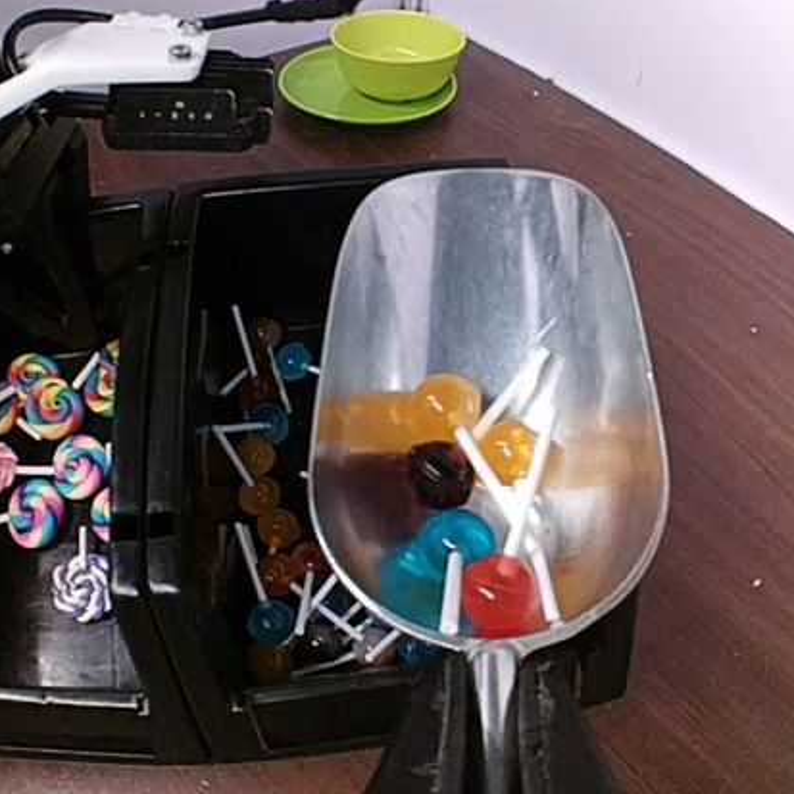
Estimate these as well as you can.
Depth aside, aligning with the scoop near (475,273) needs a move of 3mm left and 42mm up.
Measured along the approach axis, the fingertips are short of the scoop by 68mm.
